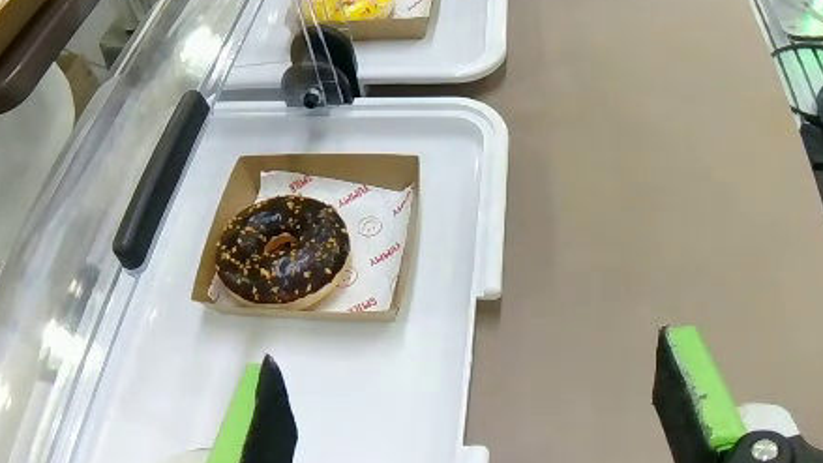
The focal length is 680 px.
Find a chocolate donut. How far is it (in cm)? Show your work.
Position in the image: (284, 250)
Opposite edges: (218, 245), (349, 256)
Apparent size = sqrt((349 - 218)^2 + (256 - 245)^2) = 131 px
Real size ≈ 9.1 cm
Depth = focal length * real size / apparent size = 680 * 9.1 / 131 = 47.2 cm
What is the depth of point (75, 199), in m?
0.323
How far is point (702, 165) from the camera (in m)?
0.499
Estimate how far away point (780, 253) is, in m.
0.436
